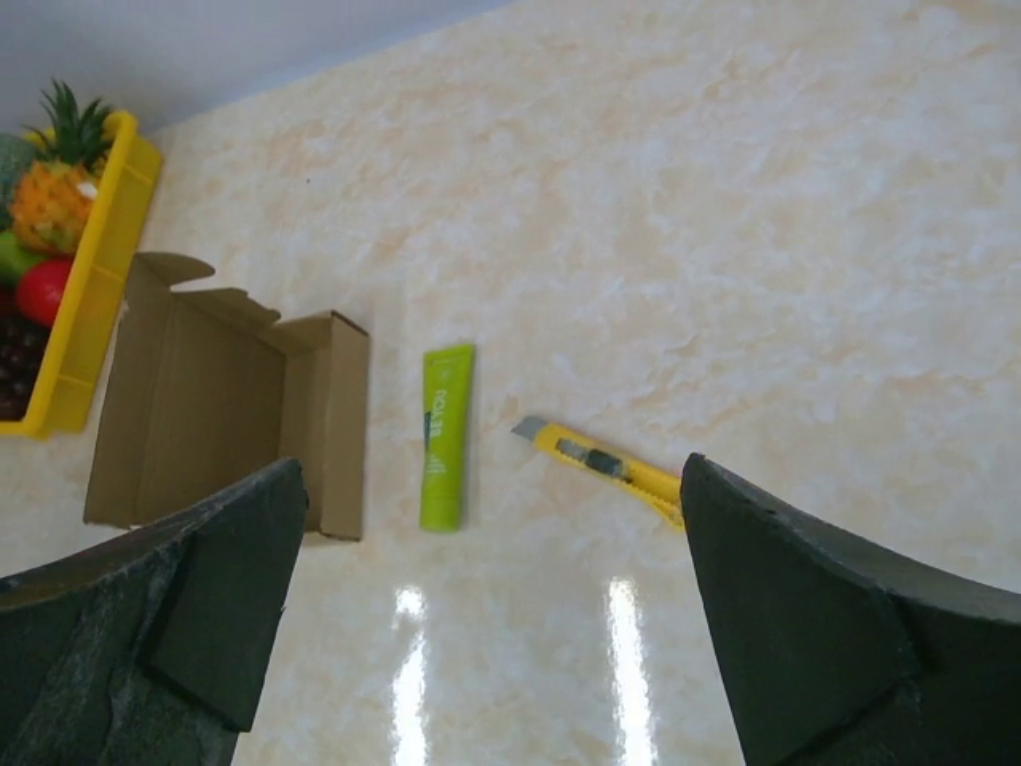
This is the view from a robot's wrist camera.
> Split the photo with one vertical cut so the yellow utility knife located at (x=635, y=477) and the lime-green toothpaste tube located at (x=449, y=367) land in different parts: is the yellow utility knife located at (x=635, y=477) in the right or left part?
Right.
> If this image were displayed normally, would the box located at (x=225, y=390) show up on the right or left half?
Left.
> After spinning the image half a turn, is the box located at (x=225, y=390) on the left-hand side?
No.
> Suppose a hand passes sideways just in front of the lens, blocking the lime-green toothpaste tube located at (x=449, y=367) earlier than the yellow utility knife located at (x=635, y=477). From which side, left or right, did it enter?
Left.
